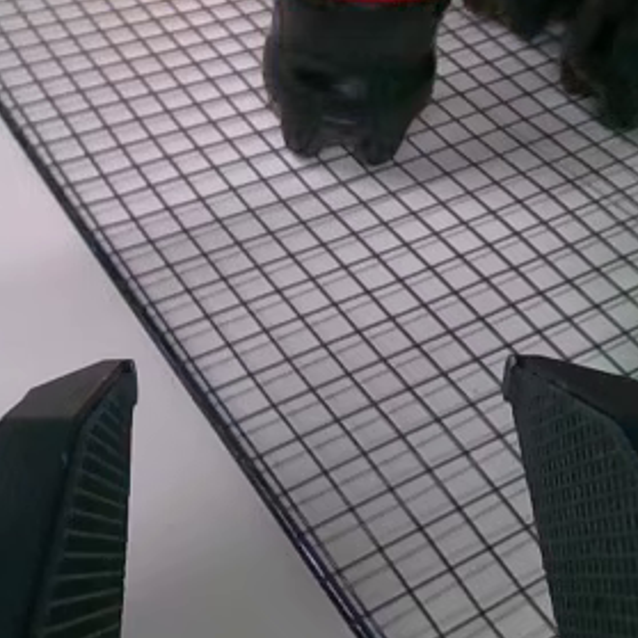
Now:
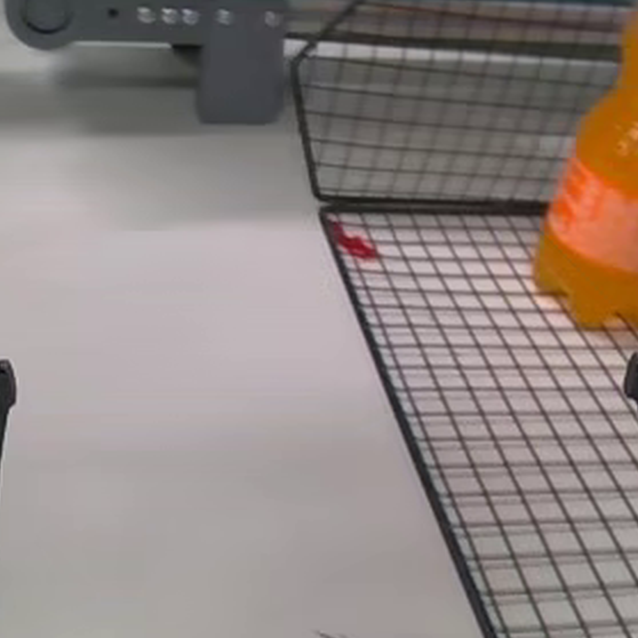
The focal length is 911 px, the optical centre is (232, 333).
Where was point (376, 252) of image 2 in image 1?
out of view
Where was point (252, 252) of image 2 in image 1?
out of view
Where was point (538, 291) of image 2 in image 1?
out of view
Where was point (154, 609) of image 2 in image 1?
out of view
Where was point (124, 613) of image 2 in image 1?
out of view
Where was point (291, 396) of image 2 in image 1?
out of view
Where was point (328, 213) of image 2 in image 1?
out of view
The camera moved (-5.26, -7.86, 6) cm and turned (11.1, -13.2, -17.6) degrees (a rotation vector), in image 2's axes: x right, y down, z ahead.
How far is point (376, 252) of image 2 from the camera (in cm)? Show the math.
Match in image 1: out of view, so can't triangulate
Estimated depth ≈ 40.8 cm
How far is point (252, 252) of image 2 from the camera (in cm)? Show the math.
Match in image 1: out of view, so can't triangulate
Estimated depth ≈ 39.9 cm
